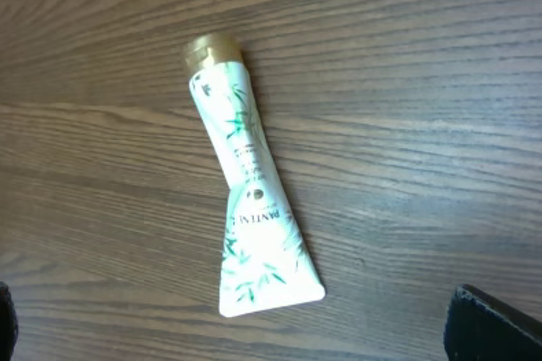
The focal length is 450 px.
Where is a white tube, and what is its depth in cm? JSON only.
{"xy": [269, 279], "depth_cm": 31.9}
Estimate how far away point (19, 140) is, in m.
0.495
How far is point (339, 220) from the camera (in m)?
0.330
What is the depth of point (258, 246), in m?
0.317
